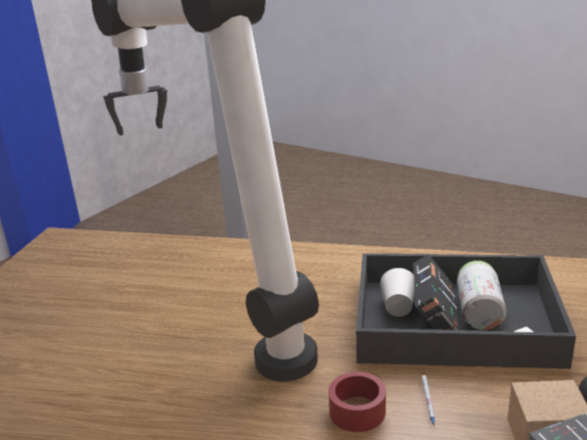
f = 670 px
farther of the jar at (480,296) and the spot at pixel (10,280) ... the spot at pixel (10,280)
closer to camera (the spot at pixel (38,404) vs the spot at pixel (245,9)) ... the spot at pixel (245,9)
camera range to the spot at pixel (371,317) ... 1.40 m
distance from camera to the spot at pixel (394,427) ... 1.12 m
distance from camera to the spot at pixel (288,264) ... 1.19 m
